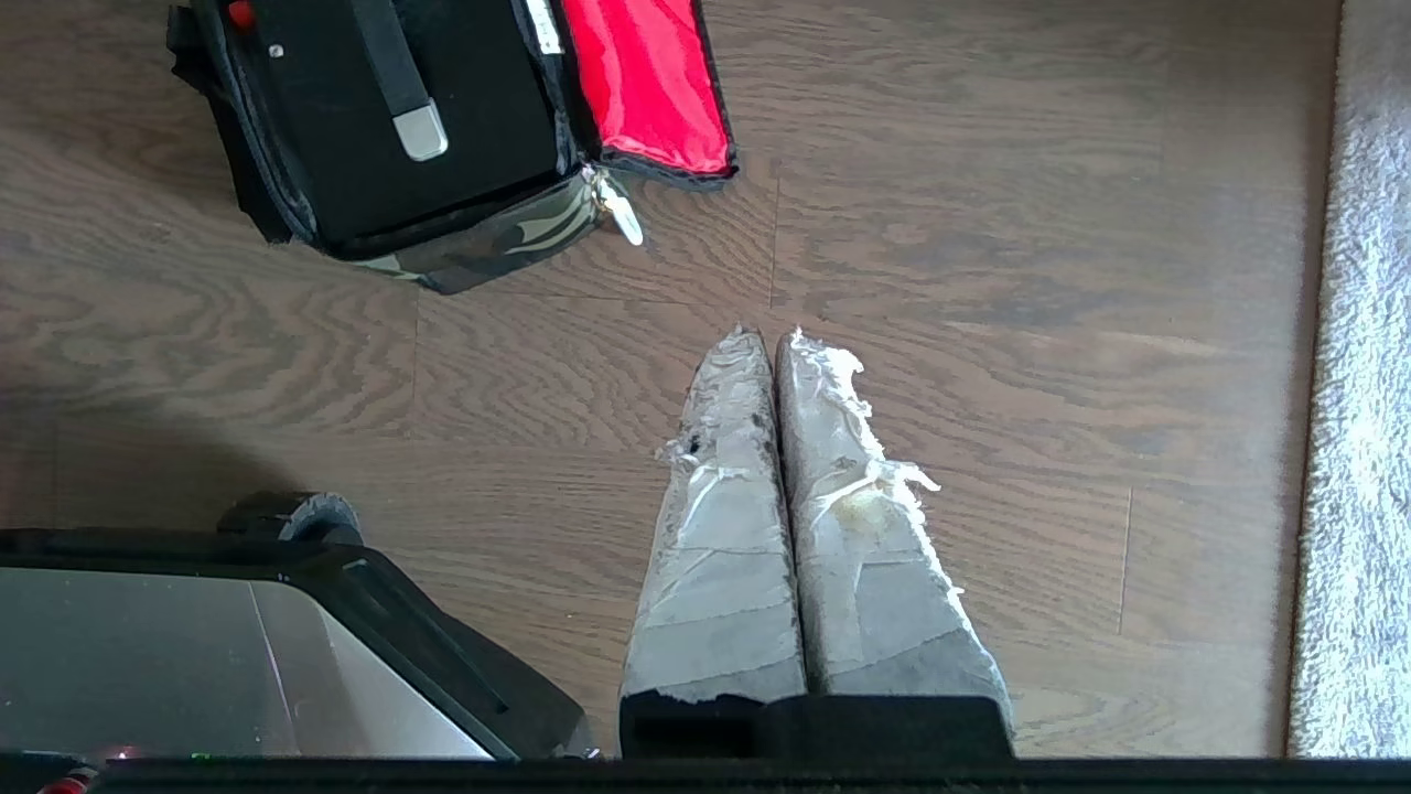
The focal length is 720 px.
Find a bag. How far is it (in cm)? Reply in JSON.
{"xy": [433, 122], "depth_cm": 45.2}
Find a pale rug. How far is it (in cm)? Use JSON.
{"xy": [1349, 712], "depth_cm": 60.1}
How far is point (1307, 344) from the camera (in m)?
0.587
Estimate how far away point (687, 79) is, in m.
0.564
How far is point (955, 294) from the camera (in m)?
0.591
